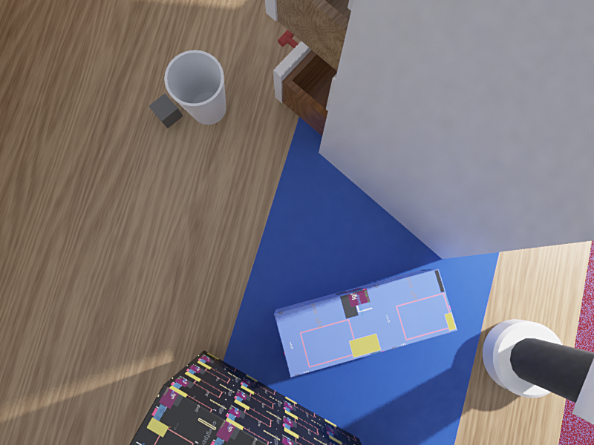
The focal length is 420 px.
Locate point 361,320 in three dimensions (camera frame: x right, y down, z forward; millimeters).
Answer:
(71, 109, 467)

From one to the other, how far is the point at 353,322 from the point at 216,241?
20.1cm

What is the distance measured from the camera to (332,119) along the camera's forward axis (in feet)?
1.410

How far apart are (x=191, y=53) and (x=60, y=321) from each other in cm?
36.4

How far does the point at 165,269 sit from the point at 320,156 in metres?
0.248

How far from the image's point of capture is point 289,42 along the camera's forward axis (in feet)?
1.717

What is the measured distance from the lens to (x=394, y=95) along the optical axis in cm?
30.5

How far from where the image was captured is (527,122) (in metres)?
0.228

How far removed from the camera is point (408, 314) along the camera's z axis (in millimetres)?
469

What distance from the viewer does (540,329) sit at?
19.74 inches

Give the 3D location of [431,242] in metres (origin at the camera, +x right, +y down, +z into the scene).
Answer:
(0.165, 0.025, 0.520)

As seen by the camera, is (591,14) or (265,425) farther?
(265,425)

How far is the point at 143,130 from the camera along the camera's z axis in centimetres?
56.1

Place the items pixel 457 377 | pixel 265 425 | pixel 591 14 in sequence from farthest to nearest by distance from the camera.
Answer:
pixel 457 377, pixel 265 425, pixel 591 14

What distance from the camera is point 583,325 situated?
1.202m

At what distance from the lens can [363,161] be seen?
0.462 meters

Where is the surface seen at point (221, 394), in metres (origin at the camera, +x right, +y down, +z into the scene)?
(-0.072, 0.165, 0.407)

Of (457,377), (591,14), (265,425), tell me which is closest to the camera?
(591,14)

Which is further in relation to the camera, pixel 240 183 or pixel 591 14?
pixel 240 183

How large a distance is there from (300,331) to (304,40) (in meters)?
0.295

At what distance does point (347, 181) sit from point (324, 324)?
0.192 meters

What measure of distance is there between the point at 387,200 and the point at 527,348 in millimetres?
227
